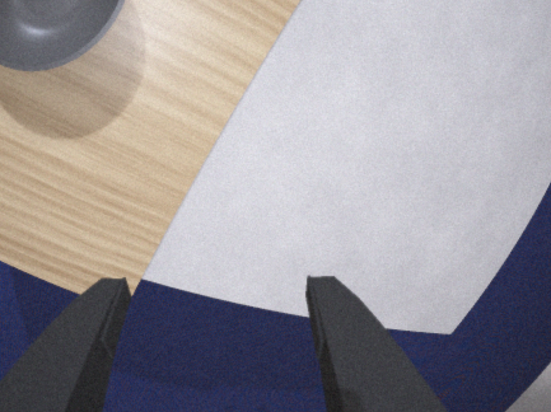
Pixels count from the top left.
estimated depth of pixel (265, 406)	143 centimeters.
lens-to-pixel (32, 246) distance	21 centimeters.
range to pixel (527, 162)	32 centimeters.
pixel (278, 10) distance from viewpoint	19 centimeters.
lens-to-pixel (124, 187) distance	21 centimeters.
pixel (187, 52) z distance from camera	18 centimeters.
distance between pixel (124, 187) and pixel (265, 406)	152 centimeters.
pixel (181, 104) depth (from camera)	20 centimeters.
